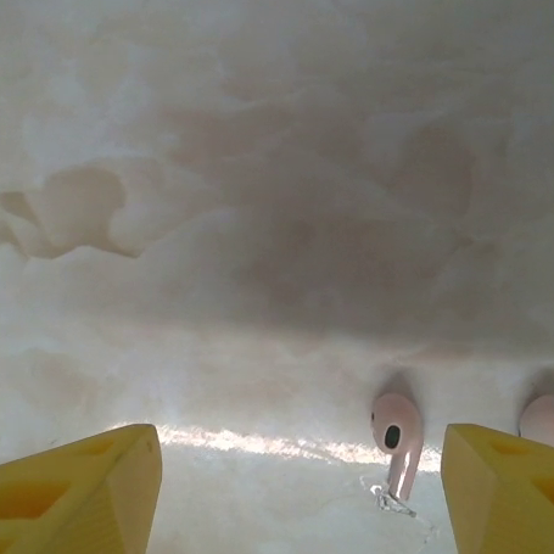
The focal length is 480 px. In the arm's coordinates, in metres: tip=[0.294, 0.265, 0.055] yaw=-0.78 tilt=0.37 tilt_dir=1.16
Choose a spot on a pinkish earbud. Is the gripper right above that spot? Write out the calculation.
Pinkish earbud: pixel (397, 423)
Where the gripper would land: (322, 372)
Offset right in the picture ≈ 0.021 m
Offset up in the picture ≈ -0.009 m
Picture right, in the arm's axes = (cos(yaw), sin(yaw)) = (cos(-0.78), sin(-0.78)) = (0.711, -0.703)
Picture up, in the arm's axes = (-sin(yaw), cos(yaw)) = (0.703, 0.711)
Move = offset right × picture right + offset up × picture up = 0.021 × (0.711, -0.703) + (-0.009) × (0.703, 0.711) = (0.009, -0.021) m
New position = tip + move = (0.294, 0.265) + (0.009, -0.021) = (0.303, 0.244) m
Distance to move = √(0.009² + (-0.021)²) = 0.023 m
Lined up (within 0.02 m)? 0.023 ≥ 0.02, so no
